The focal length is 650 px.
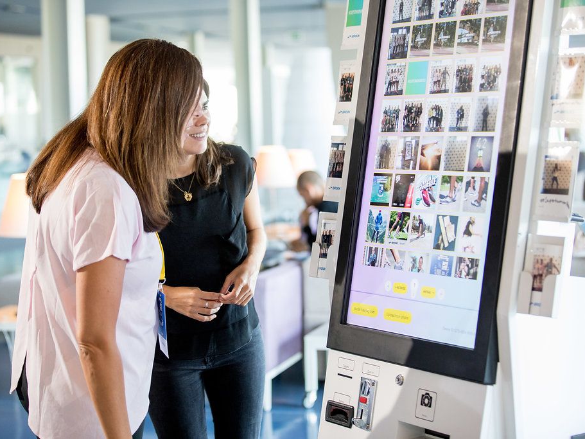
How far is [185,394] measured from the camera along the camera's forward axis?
1.56 metres

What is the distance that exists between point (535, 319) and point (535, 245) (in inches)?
13.1

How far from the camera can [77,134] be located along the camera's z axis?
117 cm

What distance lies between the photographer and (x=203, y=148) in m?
1.44

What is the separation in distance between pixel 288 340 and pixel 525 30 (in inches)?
118

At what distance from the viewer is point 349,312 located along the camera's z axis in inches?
52.9

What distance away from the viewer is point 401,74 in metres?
1.32

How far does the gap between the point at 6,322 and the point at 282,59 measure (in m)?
14.5

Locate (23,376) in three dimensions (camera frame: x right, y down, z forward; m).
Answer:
(-0.52, 0.31, 1.26)

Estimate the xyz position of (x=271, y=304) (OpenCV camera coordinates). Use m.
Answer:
(-0.12, 0.49, 3.70)

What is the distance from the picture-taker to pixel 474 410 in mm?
1179

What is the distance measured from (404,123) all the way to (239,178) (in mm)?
508

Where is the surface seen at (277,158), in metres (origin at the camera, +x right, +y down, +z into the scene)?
(-0.15, -0.61, 6.44)

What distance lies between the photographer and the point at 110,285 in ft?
3.44

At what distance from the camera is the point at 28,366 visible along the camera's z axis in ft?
3.95

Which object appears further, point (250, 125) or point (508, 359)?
point (250, 125)

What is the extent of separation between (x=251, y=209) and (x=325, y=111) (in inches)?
301

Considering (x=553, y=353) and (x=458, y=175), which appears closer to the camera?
(x=458, y=175)

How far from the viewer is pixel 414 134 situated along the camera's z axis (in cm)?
129

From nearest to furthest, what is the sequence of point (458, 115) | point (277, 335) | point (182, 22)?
1. point (458, 115)
2. point (277, 335)
3. point (182, 22)

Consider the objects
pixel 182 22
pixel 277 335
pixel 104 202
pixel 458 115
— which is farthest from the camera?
pixel 182 22

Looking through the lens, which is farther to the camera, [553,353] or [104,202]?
[553,353]

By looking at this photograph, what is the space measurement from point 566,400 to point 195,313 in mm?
866
